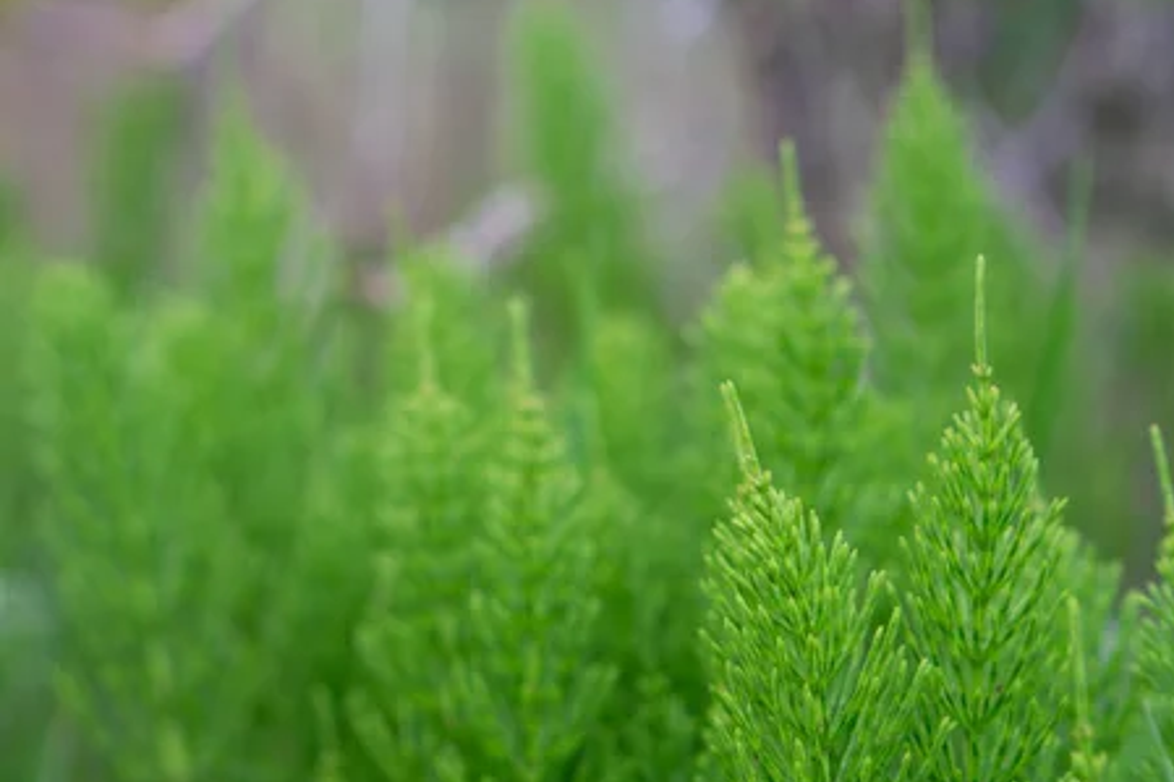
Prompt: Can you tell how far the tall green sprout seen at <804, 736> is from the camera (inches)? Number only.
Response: 33.4

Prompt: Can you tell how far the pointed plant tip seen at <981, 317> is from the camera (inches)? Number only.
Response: 32.4

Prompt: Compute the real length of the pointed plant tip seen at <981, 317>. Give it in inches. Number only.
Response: 1.7

